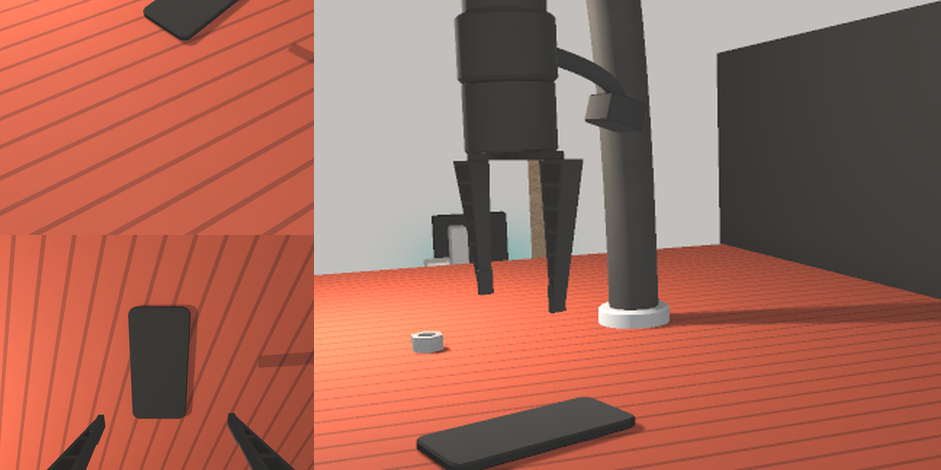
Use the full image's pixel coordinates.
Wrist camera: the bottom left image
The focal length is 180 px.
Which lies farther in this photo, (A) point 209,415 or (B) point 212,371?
(A) point 209,415

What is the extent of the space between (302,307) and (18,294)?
35.6cm

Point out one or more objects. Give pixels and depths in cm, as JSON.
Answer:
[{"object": "phone", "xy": [159, 361], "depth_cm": 24.2}]

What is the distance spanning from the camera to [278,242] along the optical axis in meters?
0.209

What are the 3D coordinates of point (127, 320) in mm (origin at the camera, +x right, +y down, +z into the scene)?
(-38, -41, 236)

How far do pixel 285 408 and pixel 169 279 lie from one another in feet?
0.822

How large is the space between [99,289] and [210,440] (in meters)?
0.275

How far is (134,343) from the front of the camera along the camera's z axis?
23.6 cm

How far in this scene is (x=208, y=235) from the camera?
20.7 centimetres

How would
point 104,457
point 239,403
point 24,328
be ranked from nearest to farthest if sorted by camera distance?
point 24,328 < point 239,403 < point 104,457

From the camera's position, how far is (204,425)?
280 millimetres

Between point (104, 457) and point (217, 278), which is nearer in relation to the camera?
point (217, 278)

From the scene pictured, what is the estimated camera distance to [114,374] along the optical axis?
25.7 centimetres

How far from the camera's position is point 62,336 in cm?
24.2

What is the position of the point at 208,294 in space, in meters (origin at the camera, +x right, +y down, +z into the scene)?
(0.064, -0.071, 0.226)

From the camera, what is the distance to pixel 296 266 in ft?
0.709

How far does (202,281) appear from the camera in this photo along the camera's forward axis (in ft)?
0.727

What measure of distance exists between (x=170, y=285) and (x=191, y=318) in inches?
1.91
